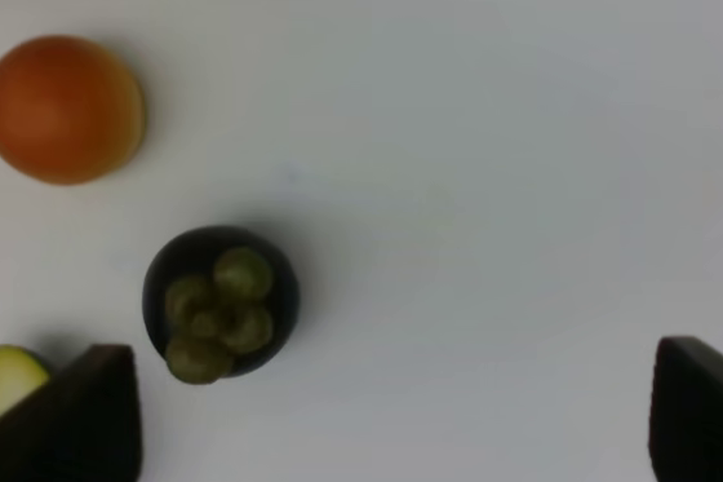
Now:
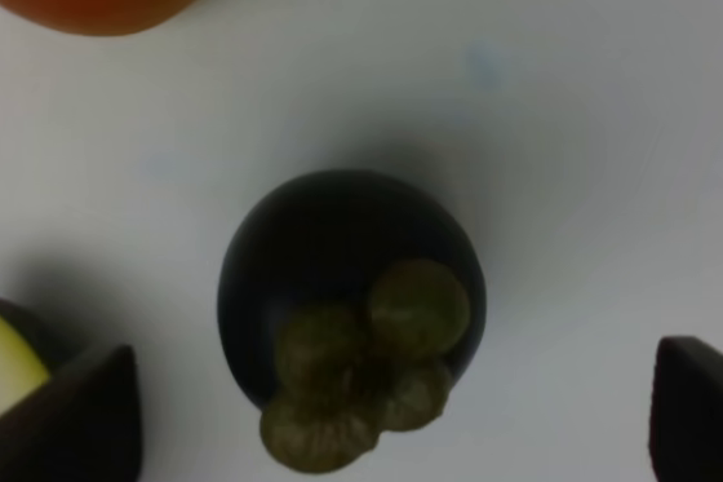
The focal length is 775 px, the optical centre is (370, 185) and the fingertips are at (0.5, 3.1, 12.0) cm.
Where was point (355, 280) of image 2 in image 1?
[208, 265]
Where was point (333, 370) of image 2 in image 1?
[199, 309]
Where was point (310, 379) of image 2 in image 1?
[186, 313]
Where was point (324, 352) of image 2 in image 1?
[191, 295]
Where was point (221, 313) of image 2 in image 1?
[144, 311]
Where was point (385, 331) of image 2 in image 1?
[222, 284]
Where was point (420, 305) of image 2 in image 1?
[239, 267]
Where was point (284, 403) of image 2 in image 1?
[176, 338]
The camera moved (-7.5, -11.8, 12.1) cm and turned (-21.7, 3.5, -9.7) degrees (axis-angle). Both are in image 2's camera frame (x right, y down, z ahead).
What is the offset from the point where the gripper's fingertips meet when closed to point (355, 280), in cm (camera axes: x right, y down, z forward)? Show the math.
In image 1: (208, 265)
Lens distortion: small
Corrected for the turn = (208, 265) rotated by (21.7, -3.5, 9.7) degrees = (164, -69)
Disparity in y = -69 - 280 = -349 px
Pixels from centre = -69 - 185 = -254 px
Depth = (focal length × move down - pixels from centre × move ahead) / disparity = (775 × (-11.8) - (-254) × 12.1) / (-349) = (-9145 - (-3073.4)) / (-349) = -6071.6 / (-349) = 17.4 cm
Right of the camera = (x - centre x) × depth / focal length = (355 - 370) × 17.4 / 775 = -0.3 cm
Down from the camera = (y - centre y) × depth / focal length = (280 - 185) × 17.4 / 775 = 2.1 cm
Offset = (right, down, depth) - fingertips = (-0.3, 2.1, 17.4) - (0.5, 3.1, 12.0) = (-0.8, -1.0, 5.4) cm
Would the fingertips close on that exact spot? no
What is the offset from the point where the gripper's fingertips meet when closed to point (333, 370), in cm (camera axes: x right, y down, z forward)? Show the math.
In image 1: (199, 309)
Lens distortion: small
Corrected for the turn = (199, 309) rotated by (21.7, -3.5, 9.7) degrees = (151, -24)
Disparity in y = -24 - 370 = -394 px
Pixels from centre = -24 - 185 = -209 px
Depth = (focal length × move down - pixels from centre × move ahead) / disparity = (775 × (-11.8) - (-209) × 12.1) / (-394) = (-9145 - (-2528.9)) / (-394) = -6616.1 / (-394) = 16.8 cm
Right of the camera = (x - centre x) × depth / focal length = (333 - 370) × 16.8 / 775 = -0.8 cm
Down from the camera = (y - centre y) × depth / focal length = (370 - 185) × 16.8 / 775 = 4.0 cm
Offset = (right, down, depth) - fingertips = (-0.8, 4.0, 16.8) - (0.5, 3.1, 12.0) = (-1.3, 0.9, 4.8) cm
Would the fingertips close on that exact spot? no
